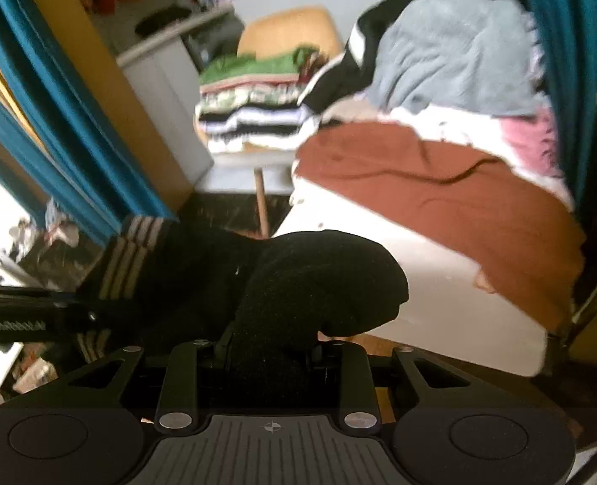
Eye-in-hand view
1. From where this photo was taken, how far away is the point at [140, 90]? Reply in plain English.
The point at [140, 90] lies at roughly 143.2 cm from the camera.
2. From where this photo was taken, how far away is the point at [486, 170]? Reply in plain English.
The point at [486, 170] lies at roughly 45.6 cm from the camera.
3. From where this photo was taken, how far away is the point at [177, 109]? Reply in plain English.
The point at [177, 109] lies at roughly 166.5 cm from the camera.
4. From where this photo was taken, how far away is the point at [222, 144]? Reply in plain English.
The point at [222, 144] lies at roughly 102.4 cm from the camera.
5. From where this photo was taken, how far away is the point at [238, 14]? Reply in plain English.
The point at [238, 14] lies at roughly 187.2 cm from the camera.
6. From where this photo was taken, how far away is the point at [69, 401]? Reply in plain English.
The point at [69, 401] lies at roughly 4.9 cm from the camera.
